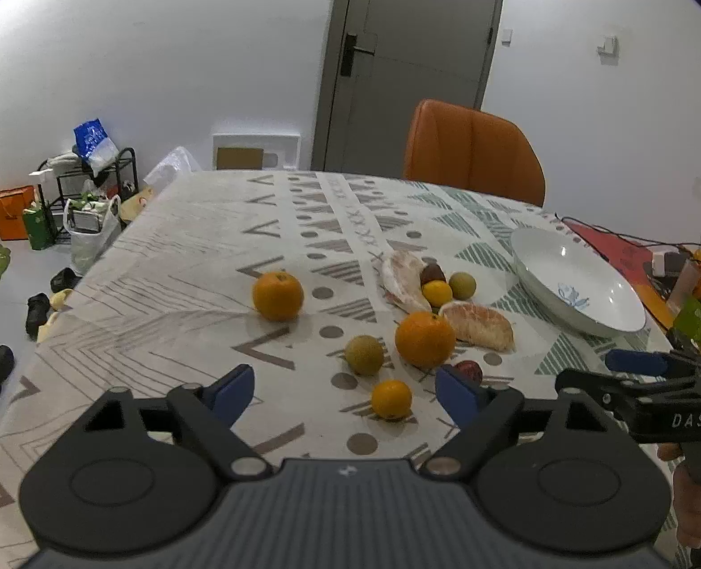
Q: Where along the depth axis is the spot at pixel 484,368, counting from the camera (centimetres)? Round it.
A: 24
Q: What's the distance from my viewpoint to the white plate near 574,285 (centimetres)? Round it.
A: 37
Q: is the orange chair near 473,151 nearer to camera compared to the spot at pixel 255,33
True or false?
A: true
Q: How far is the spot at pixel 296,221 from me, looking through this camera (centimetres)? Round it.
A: 38
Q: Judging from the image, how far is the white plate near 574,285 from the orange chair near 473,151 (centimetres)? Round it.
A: 60
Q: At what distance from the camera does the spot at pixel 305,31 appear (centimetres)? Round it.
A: 127
